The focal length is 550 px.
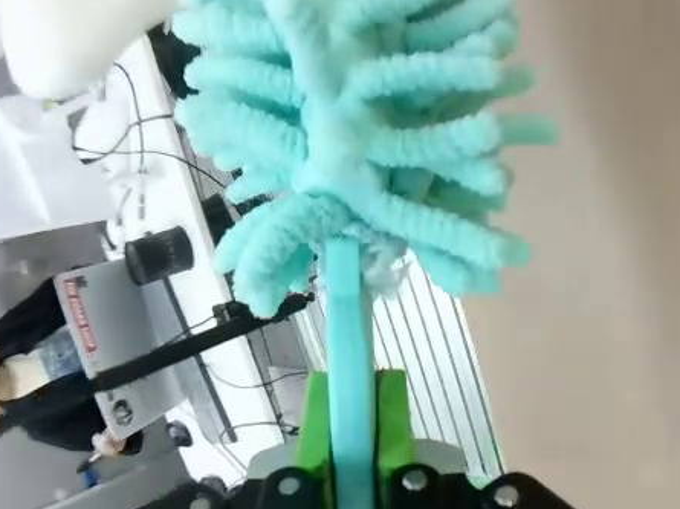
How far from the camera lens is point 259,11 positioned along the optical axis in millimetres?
102

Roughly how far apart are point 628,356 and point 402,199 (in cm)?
32.6

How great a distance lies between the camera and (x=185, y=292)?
99.3 cm

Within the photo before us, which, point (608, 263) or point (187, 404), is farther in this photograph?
point (187, 404)

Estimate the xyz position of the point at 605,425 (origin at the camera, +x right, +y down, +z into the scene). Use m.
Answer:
(0.203, 0.131, 0.375)

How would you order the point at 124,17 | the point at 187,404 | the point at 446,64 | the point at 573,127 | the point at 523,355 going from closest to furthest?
the point at 446,64 < the point at 573,127 < the point at 523,355 < the point at 124,17 < the point at 187,404

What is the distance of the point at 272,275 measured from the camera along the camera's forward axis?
113 millimetres

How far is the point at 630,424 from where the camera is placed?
0.358m

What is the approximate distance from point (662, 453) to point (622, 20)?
302 mm

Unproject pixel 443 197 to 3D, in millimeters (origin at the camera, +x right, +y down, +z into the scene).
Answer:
(20, -11, 103)

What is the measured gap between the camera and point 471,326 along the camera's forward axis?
0.455 metres

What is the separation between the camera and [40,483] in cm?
183.9

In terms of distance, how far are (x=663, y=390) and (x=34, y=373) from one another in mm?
1690

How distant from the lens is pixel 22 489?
1.793m

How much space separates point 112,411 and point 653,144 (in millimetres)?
1012

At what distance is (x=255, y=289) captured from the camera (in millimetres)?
115

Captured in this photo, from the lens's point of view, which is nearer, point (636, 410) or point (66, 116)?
point (636, 410)

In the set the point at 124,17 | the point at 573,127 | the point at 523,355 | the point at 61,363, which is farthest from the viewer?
the point at 61,363

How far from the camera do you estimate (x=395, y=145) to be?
0.095m

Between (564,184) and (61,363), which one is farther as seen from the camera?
(61,363)

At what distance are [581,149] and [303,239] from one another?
29.5 centimetres

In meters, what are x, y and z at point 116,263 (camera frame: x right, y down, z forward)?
(-0.474, 0.019, 1.109)
